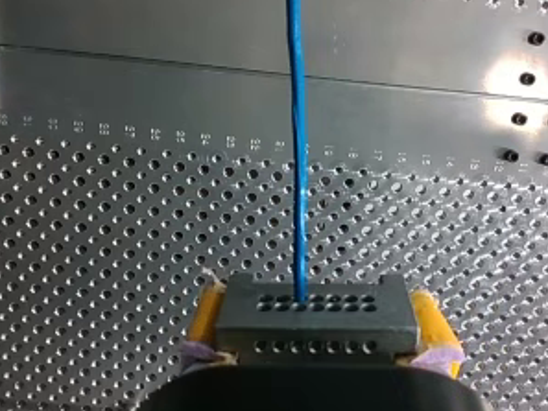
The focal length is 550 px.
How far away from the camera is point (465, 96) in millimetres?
430

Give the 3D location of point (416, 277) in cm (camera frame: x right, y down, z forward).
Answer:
(12.4, 6.3, 47.5)

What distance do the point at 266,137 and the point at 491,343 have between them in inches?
10.80

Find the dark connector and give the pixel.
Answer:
(318, 317)

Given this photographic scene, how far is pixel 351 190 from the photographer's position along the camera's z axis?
456mm

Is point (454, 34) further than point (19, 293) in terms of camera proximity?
No

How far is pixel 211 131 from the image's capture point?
1.474 feet

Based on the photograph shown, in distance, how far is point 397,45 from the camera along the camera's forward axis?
1.385 ft

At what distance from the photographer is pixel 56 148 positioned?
460 millimetres

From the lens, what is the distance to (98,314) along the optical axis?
0.500m

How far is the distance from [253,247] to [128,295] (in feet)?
0.395

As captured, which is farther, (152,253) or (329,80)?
(152,253)

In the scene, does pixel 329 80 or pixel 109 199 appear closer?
pixel 329 80

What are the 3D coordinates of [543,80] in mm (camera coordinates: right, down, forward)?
(209, -97, 423)

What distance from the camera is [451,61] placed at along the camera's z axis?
423 mm

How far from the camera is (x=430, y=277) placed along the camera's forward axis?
47.6cm

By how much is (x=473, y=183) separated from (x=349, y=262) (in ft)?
0.404

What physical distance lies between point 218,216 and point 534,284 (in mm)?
280

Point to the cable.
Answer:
[297,126]
